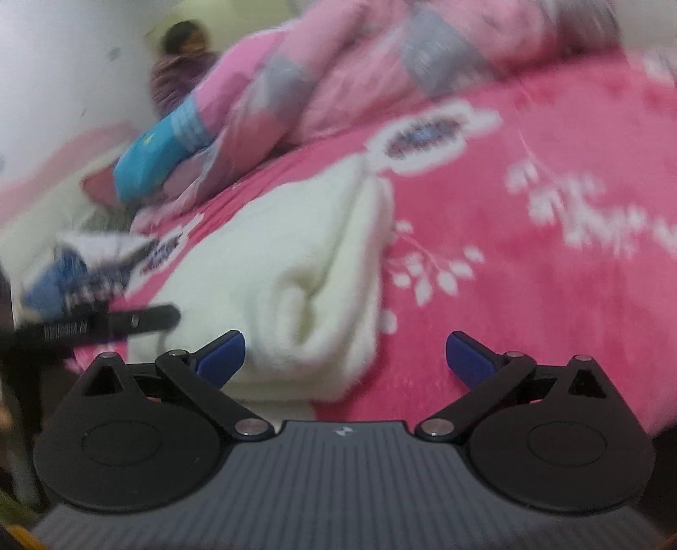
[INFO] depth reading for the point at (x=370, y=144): 20.4 inches
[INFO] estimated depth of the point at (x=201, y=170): 29.2 inches
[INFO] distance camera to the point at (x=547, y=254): 6.5 inches
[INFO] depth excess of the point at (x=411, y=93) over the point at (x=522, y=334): 15.7 inches
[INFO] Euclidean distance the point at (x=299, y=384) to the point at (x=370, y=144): 18.0 inches
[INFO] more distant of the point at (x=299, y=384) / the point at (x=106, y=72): the point at (x=106, y=72)
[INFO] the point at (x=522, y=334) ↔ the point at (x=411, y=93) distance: 21.2 inches
